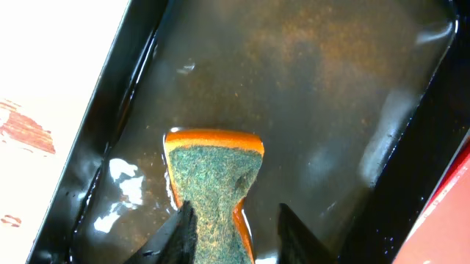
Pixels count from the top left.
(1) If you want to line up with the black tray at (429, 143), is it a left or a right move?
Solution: Right
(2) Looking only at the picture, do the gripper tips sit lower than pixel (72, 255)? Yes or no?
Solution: No
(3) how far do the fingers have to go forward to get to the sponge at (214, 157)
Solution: 33 mm
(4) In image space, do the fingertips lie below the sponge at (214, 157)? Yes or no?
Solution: Yes
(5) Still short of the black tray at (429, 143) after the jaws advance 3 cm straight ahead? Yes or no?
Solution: Yes
